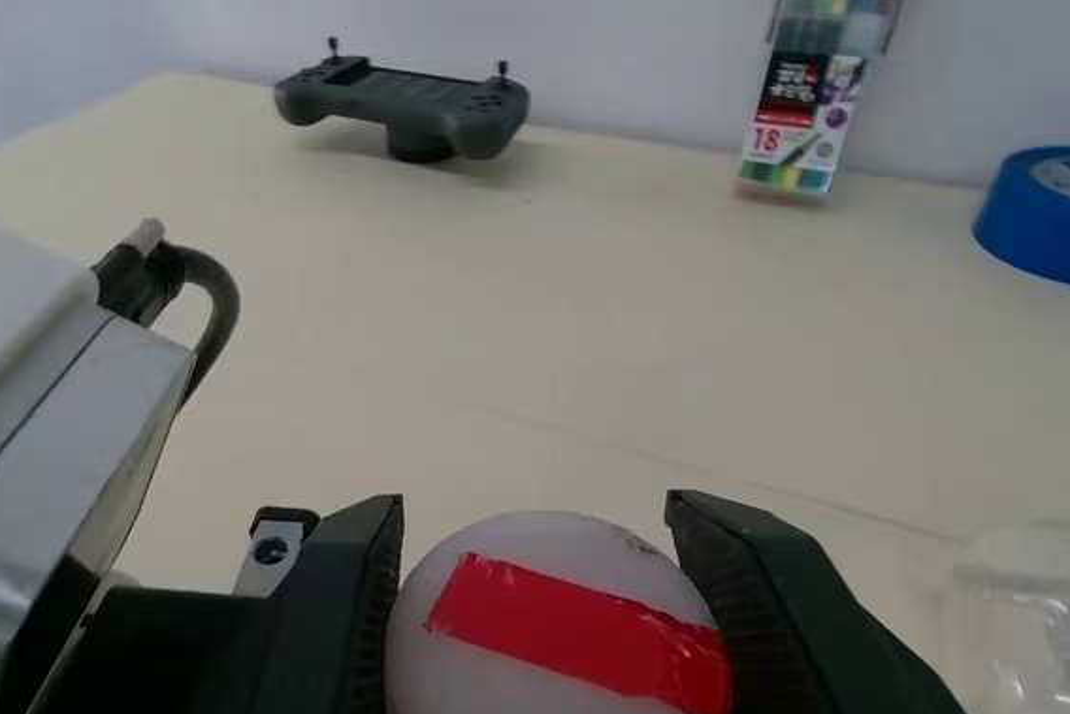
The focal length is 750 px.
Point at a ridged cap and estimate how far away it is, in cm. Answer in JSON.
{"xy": [562, 699], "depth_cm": 7.0}
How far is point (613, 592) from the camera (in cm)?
7.7
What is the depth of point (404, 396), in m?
0.399
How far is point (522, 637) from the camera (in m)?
0.073
